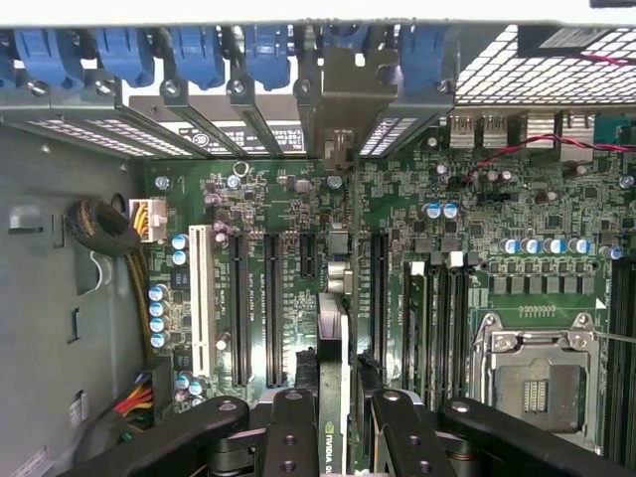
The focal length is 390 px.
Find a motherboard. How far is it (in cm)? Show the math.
Position in the image: (471, 287)
Endpoints: (153, 321), (611, 286)
Size in the image = √((611 - 153)² + (321 - 286)²) = 459 px
Real size ≈ 26.9 cm
Distance from the camera = focal length · real size / size in the image = 390 · 26.9 / 459 = 22.9 cm
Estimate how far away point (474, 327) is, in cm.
23.1
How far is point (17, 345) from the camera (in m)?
0.141
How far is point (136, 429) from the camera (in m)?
0.198
